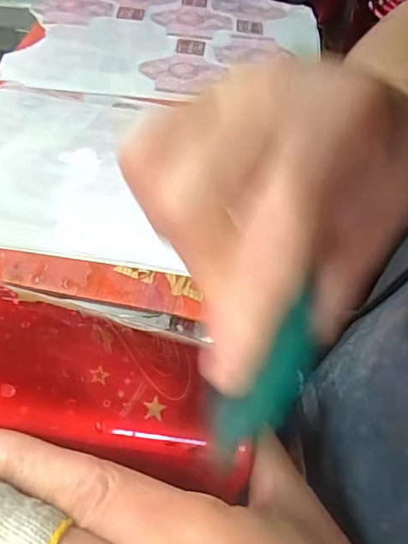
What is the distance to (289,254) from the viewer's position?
0.427 feet

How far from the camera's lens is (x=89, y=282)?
0.322m

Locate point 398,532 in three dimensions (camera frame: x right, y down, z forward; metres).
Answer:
(0.071, 0.098, 0.179)

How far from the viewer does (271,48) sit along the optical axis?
0.544 meters

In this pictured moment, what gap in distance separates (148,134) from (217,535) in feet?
0.371

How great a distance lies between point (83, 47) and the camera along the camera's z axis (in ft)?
1.666

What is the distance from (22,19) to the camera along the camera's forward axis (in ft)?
1.894

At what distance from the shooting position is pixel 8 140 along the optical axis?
0.403 meters

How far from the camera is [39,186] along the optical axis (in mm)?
373

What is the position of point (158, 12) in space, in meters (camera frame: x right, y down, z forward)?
(-0.053, -0.276, 0.573)

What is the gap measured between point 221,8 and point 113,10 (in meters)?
0.122

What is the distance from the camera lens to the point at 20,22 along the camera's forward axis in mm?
579

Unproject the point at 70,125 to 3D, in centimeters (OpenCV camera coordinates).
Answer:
(-11.2, -11.7, 42.0)

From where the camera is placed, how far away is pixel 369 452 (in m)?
0.212

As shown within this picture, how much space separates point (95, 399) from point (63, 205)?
230mm

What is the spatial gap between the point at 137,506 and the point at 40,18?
0.536 meters
